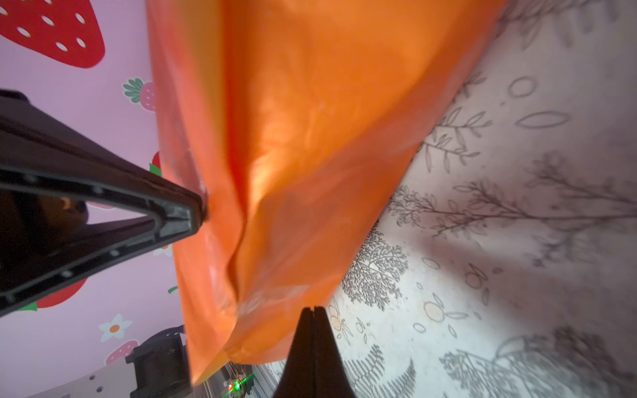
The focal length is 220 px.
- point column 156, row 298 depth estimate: 61 centimetres
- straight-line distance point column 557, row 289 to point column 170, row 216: 14 centimetres
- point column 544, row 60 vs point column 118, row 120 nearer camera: Point column 544, row 60
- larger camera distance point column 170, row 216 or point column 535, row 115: Point column 170, row 216
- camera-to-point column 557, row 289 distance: 7 centimetres
